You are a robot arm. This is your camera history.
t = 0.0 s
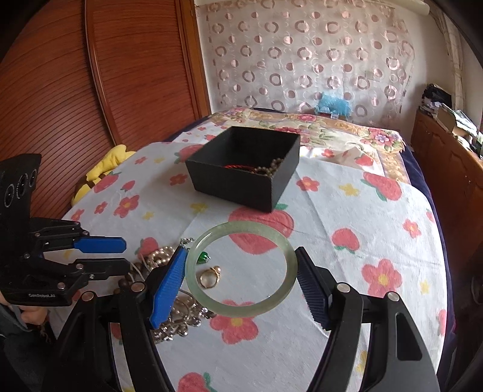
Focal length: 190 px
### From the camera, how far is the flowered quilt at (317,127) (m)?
Depth: 1.091 meters.

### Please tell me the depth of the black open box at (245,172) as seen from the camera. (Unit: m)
The camera is 0.205 meters from the black open box at (245,172).

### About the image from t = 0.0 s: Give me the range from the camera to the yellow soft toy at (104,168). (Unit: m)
The depth is 0.563 meters.

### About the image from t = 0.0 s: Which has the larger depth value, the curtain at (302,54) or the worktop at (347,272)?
The curtain, by depth.

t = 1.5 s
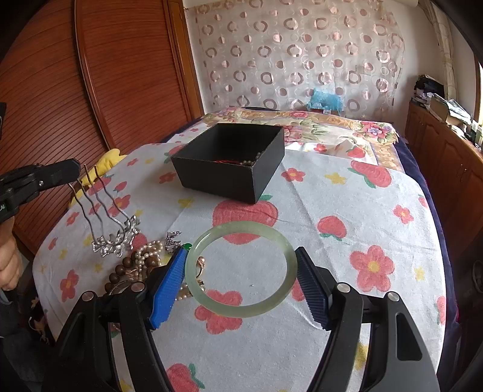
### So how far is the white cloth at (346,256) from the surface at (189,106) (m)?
Around 1.481 meters.

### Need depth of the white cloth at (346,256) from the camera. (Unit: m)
Around 0.162 meters.

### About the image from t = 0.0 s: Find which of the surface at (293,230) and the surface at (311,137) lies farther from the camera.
The surface at (311,137) lies farther out.

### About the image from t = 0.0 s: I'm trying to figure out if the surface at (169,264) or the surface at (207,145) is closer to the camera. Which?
The surface at (169,264), I think.

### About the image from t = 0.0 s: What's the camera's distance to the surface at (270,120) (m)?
The camera is 1.234 meters from the surface at (270,120).

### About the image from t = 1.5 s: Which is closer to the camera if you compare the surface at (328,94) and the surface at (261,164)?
Closer: the surface at (261,164)

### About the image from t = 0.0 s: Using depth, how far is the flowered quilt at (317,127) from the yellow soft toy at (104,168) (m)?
1.217 meters

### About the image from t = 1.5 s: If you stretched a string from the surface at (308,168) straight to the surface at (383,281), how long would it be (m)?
About 0.200 meters, straight-line.

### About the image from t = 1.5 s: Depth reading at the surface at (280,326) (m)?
It's 0.128 meters away.

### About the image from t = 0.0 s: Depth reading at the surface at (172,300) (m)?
0.083 meters.

